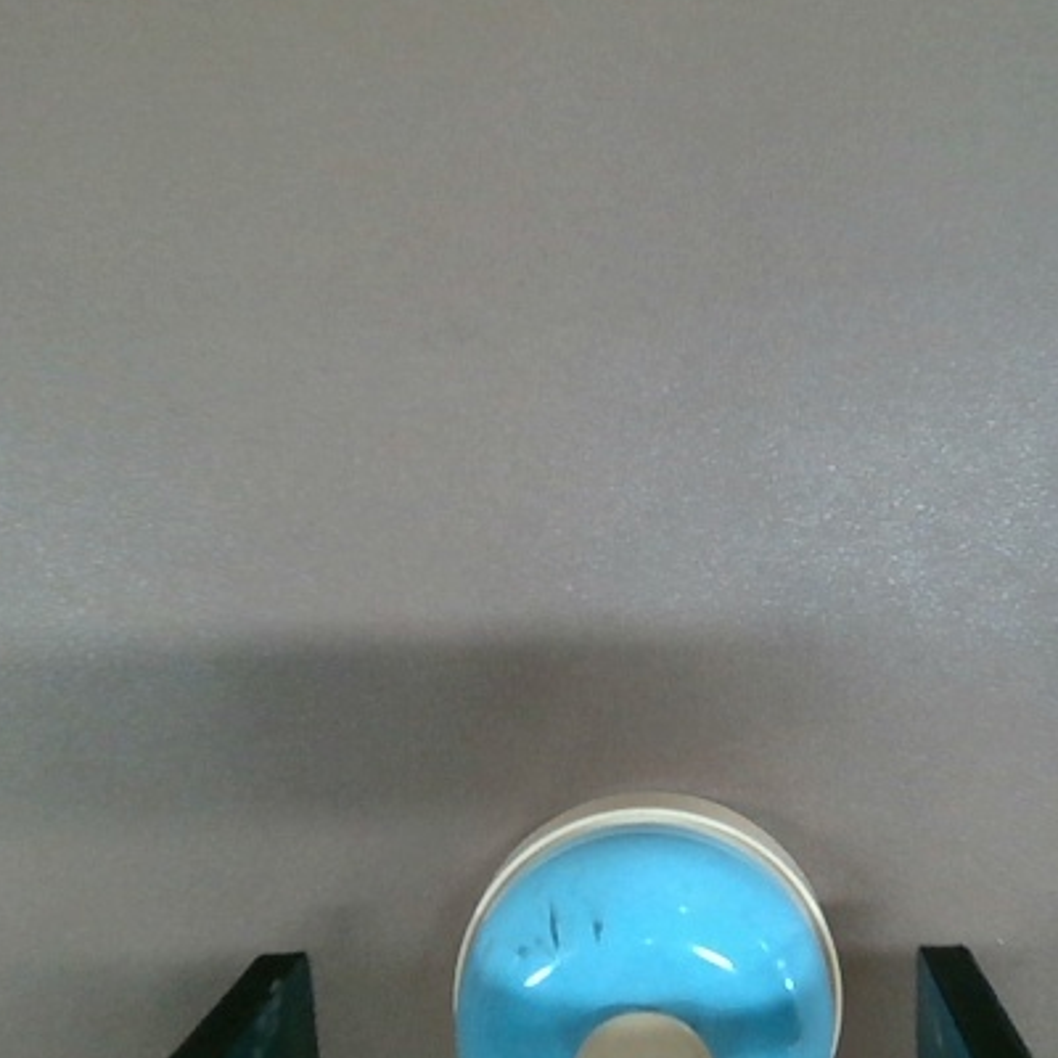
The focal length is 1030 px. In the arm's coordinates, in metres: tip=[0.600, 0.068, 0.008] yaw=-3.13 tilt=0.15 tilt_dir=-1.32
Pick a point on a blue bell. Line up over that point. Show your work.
Blue bell: at (644, 1048)
Spot straight below the gripper: (615, 969)
Gap right in the picture ≈ 0.006 m
Gap up in the picture ≈ -0.004 m
Picture right, in the arm's axes = (cos(yaw), sin(yaw)) = (cos(-3.13), sin(-3.13)) = (-1.000, -0.012)
Picture up, in the arm's axes = (-sin(yaw), cos(yaw)) = (0.012, -1.000)
Move = gap right * picture right + gap up * picture up = 0.006 * (-1.000, -0.012) + (-0.004) * (0.012, -1.000) = (-0.006, 0.004) m
New position = tip + move = (0.600, 0.068) + (-0.006, 0.004) = (0.594, 0.072) m
Length of the move = sqrt((-0.006)^2 + 0.004^2) = 0.007 m
Already lined up (within 0.02 m)? 0.007 < 0.02, so yes
